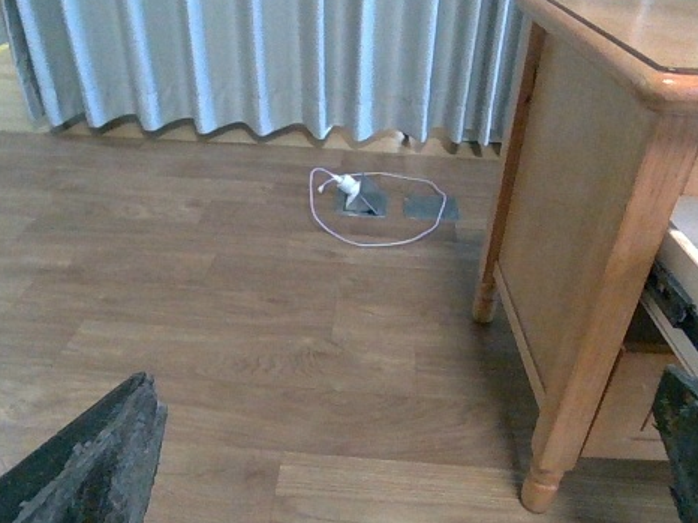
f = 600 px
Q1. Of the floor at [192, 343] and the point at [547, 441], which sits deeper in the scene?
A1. The floor at [192, 343].

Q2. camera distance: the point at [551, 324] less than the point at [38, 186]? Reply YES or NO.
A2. YES.

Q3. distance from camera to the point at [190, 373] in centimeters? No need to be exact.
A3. 89 cm.

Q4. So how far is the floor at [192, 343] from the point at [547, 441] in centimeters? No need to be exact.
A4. 56 cm.

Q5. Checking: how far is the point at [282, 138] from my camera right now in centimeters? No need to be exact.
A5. 173 cm.

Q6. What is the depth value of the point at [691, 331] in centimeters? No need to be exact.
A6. 44 cm.

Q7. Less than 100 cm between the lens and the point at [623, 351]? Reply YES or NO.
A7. YES.

